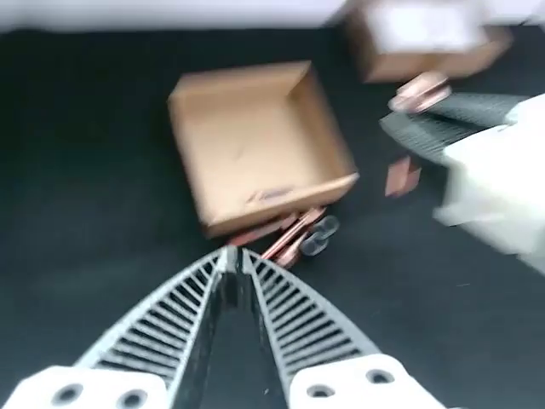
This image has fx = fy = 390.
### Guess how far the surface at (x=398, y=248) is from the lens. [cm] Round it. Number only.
40

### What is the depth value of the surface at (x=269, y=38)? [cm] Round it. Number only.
49

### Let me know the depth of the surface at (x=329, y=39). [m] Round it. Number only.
0.51

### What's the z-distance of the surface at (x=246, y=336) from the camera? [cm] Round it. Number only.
33

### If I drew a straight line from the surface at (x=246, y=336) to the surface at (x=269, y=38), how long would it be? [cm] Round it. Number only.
36

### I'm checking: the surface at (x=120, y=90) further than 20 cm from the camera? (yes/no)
Yes

